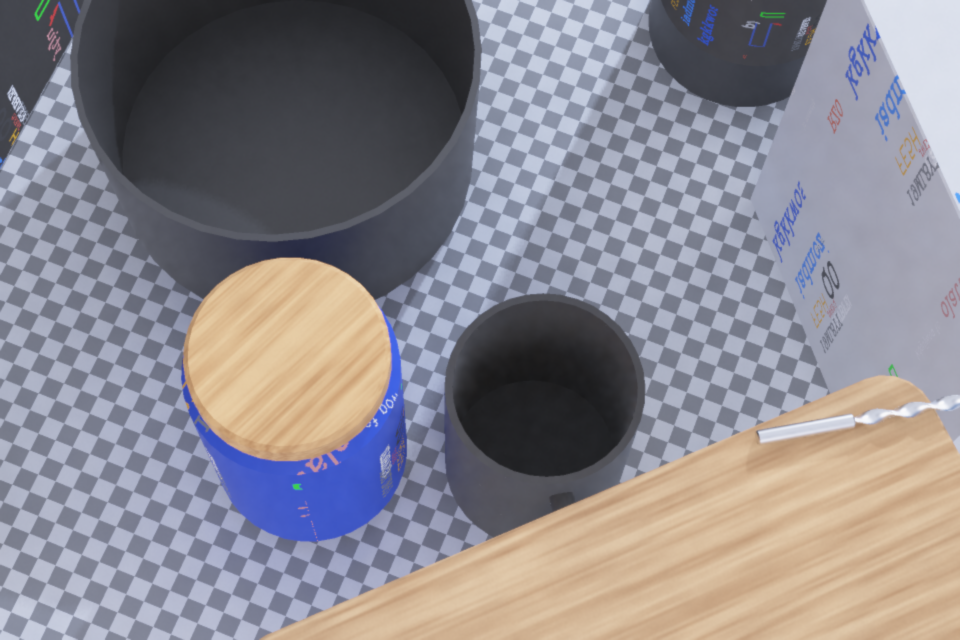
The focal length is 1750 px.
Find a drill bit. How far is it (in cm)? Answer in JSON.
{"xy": [851, 420], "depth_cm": 50.7}
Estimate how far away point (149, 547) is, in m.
0.746
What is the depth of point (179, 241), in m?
0.719
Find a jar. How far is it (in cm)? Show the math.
Location: (297, 397)
Endpoints: (187, 408), (402, 391)
Size in pixels = √((402 - 187)² + (408 - 391)²) = 216 px
True size ≈ 8.0 cm
Depth = focal length × true size / size in pixels = 1750 × 8.0 / 216 = 64.8 cm
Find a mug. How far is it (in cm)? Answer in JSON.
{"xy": [538, 409], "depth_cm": 76.6}
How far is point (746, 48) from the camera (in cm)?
77.3
